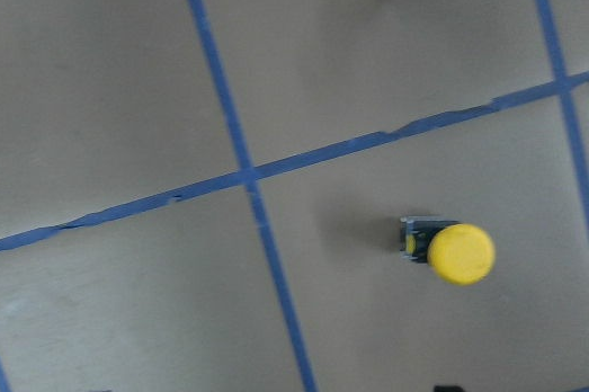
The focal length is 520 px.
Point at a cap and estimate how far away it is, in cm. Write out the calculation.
Pixel: (462, 256)
Opposite edges: (428, 254), (494, 254)
Apparent size = 494 - 428 = 66 px
Real size ≈ 4.0 cm
Distance = focal length · real size / apparent size = 520 · 4.0 / 66 = 31.5 cm
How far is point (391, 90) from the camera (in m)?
0.383
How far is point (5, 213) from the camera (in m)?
0.402
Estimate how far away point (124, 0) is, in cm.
37.8
